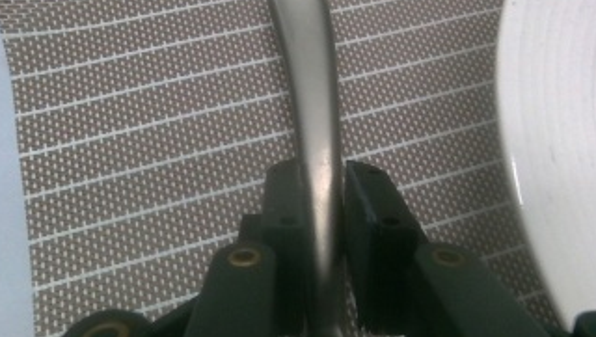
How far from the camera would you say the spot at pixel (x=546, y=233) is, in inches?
approx. 3.2 inches
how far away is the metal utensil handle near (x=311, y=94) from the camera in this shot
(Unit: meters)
approx. 0.101 meters
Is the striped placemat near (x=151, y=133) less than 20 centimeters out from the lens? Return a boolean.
true
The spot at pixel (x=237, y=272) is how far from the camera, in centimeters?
approx. 6.6 centimeters
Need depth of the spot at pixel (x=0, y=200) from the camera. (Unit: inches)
approx. 4.1 inches
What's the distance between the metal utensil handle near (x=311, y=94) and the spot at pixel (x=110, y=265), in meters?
approx. 0.068 meters
